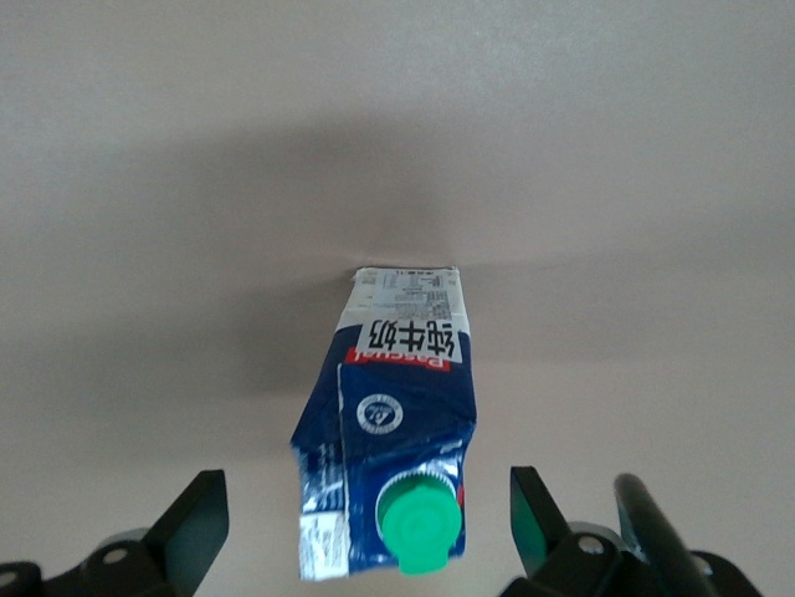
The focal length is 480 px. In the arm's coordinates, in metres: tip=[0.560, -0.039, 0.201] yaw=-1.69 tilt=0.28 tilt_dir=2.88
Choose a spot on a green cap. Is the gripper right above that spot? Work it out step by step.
Green cap: at (420, 519)
Spot straight below the gripper: (371, 455)
Gap right in the picture ≈ 0.018 m
Gap up in the picture ≈ -0.023 m
Picture right, in the arm's axes = (cos(yaw), sin(yaw)) = (cos(-1.69), sin(-1.69)) = (-0.119, -0.993)
Picture up, in the arm's axes = (-sin(yaw), cos(yaw)) = (0.993, -0.119)
Move = gap right * picture right + gap up * picture up = 0.018 * (-0.119, -0.993) + (-0.023) * (0.993, -0.119) = (-0.025, -0.015) m
Target = tip + move = (0.560, -0.039) + (-0.025, -0.015) = (0.535, -0.054) m
Length of the move = sqrt((-0.025)^2 + (-0.015)^2) = 0.029 m
Lined up (within 0.02 m)? 0.029 >= 0.02, so no
